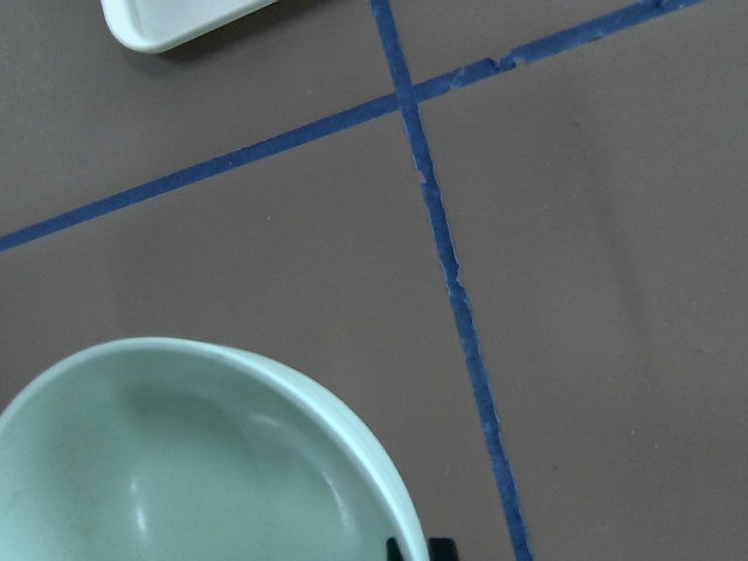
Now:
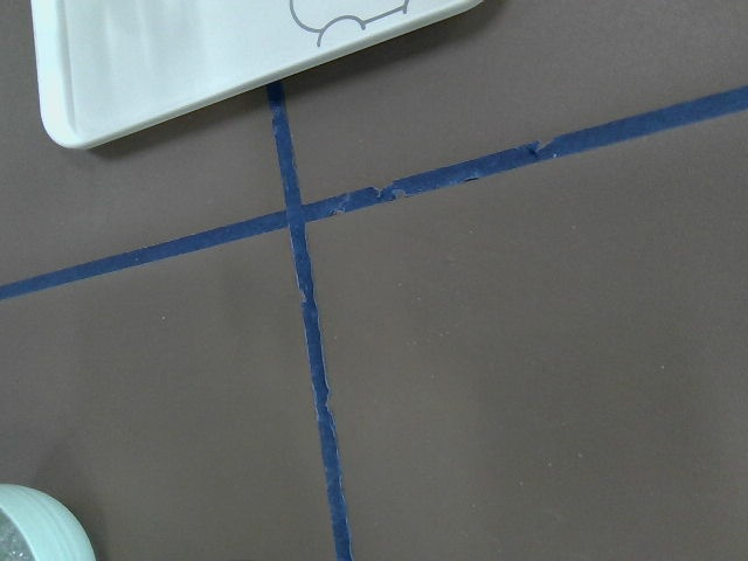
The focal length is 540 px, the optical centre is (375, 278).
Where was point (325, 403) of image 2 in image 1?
[456, 278]
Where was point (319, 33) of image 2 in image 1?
out of view
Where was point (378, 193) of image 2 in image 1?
[495, 63]
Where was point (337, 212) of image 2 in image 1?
[452, 87]
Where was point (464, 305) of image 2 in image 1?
[596, 164]
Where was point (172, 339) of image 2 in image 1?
[280, 239]
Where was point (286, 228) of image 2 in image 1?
[398, 110]
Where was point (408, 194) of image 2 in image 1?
[529, 61]
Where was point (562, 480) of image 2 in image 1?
[705, 315]
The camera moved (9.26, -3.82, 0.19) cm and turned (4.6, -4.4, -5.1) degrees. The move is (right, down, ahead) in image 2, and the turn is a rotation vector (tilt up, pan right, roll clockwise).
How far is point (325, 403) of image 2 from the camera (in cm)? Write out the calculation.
Match in image 1: (456, 278)
Lens distortion: small
Corrected for the turn = (456, 278) rotated by (-4.6, 4.4, 5.1) degrees = (497, 331)
Shift in x = 497 - 325 = 172 px
Pixels from centre = 497 - 375 = 122 px
Depth = (focal length · move right - pixels from centre · move ahead) / shift = (540 · 9.26 - 122 · 0.19) / 172 = (5000.4 - 23.18) / 172 = 4977.22 / 172 = 28.9 cm
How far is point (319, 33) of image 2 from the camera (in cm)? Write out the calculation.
Match in image 1: out of view, so can't triangulate
Estimated depth ≈ 29.7 cm
